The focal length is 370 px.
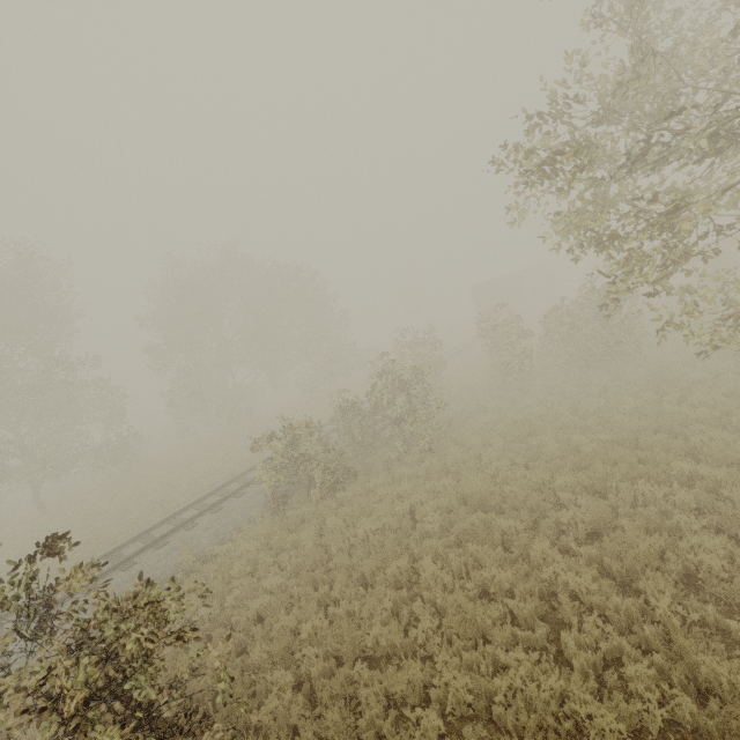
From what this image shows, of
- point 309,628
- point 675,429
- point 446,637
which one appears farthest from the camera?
point 675,429

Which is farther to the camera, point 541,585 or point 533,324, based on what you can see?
point 533,324

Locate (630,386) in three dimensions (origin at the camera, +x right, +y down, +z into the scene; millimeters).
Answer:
(10146, 652, 14398)

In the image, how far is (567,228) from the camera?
6.84m

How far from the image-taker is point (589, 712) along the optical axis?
4480mm

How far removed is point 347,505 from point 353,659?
5531mm

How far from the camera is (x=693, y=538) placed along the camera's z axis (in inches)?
250

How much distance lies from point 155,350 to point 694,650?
99.0ft

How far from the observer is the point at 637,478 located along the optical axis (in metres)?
8.64

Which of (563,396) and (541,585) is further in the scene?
(563,396)

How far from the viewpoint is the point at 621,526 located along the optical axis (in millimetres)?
7684

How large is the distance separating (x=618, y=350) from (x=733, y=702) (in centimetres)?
1602

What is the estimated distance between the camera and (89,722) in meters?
3.64

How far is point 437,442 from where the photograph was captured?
15.3 m

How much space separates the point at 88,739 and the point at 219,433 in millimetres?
29357

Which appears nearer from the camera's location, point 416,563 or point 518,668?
point 518,668

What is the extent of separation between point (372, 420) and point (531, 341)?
1700 centimetres

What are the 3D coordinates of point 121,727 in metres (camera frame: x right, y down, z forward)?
(-2.35, 3.40, 3.51)

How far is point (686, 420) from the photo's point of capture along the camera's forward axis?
10.3 m

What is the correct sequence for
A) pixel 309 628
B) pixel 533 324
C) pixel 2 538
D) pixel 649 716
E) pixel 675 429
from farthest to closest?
pixel 533 324, pixel 2 538, pixel 675 429, pixel 309 628, pixel 649 716

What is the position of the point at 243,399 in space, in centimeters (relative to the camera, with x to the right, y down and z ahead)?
(-1106, 257, 3231)

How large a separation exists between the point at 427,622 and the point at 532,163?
845cm

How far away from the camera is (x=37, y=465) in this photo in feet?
64.8
